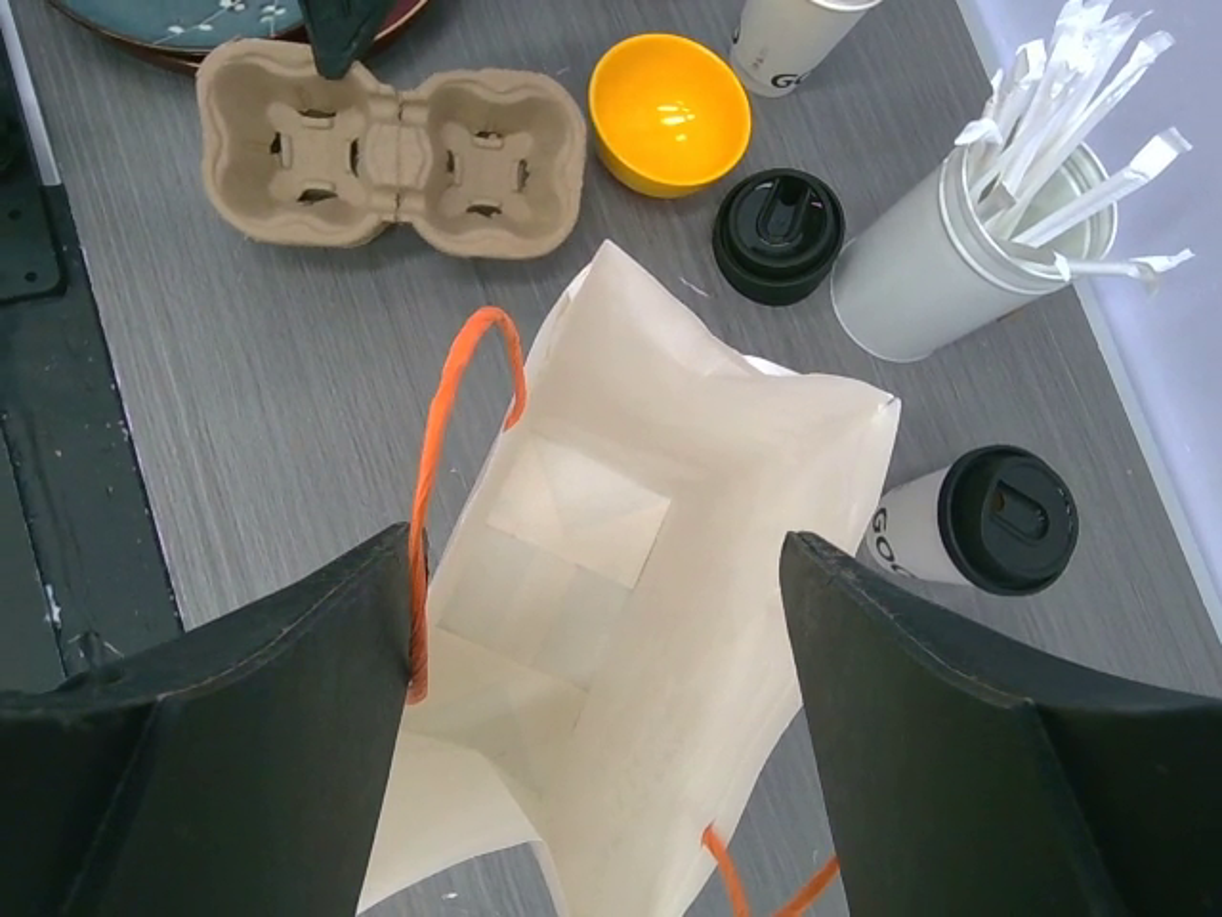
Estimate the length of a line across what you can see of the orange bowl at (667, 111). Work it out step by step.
Actual span ≈ 11.0 cm
Edges: (596, 135), (746, 90)
Span in the image = √((746 − 596)² + (135 − 90)²) = 157 px
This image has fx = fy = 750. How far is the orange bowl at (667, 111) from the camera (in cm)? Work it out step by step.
Distance = focal length × actual span ÷ span in the image = 750 × 11.0 ÷ 157 = 52.5 cm
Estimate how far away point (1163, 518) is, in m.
0.597
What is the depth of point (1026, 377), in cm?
59.0
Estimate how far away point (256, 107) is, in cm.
42.6
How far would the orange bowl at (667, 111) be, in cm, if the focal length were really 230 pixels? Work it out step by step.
Distance = focal length × actual span ÷ span in the image = 230 × 11.0 ÷ 157 = 16.1 cm
